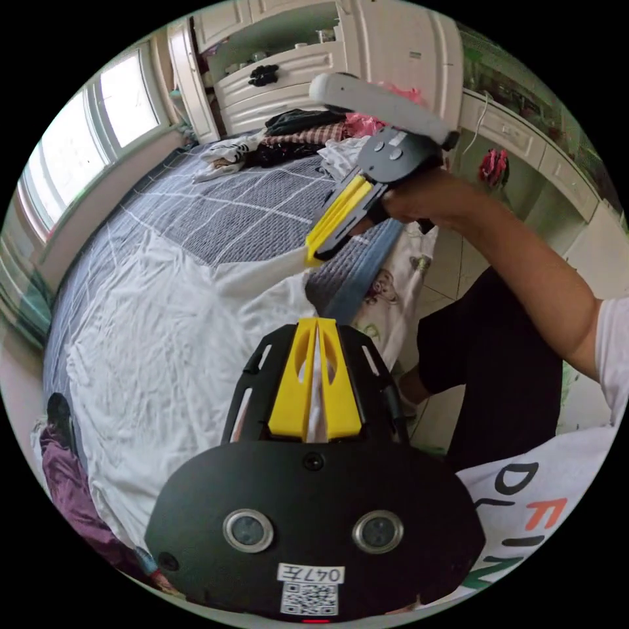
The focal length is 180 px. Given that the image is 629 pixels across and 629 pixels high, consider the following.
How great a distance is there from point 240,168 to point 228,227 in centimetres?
47.7

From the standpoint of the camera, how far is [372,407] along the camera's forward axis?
68mm

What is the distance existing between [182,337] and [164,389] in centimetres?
9.7

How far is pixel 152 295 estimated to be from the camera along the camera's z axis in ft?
1.078

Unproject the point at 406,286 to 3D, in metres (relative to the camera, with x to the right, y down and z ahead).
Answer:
(0.159, -0.060, 0.310)

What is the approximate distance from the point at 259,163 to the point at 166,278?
23.82 inches

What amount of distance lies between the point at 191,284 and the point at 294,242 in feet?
0.773

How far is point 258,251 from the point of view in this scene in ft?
1.147

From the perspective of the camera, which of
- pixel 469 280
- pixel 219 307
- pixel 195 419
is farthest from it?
pixel 469 280

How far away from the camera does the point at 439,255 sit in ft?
3.488

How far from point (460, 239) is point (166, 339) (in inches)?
69.47

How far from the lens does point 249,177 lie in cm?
53.3

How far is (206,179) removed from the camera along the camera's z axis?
0.600 m

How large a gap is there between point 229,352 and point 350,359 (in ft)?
0.733

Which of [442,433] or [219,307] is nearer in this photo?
[219,307]

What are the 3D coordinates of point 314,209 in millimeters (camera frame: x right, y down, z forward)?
(-9, -268, 403)

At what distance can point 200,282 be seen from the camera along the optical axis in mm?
332

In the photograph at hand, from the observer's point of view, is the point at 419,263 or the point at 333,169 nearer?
the point at 419,263

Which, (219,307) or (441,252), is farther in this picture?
(441,252)

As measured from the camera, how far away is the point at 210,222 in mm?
432

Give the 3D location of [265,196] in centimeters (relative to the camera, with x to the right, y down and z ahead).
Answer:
(-15.6, -35.7, 45.6)

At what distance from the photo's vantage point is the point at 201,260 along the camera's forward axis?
0.364 meters

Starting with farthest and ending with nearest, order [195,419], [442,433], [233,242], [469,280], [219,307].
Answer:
[469,280] → [442,433] → [233,242] → [219,307] → [195,419]
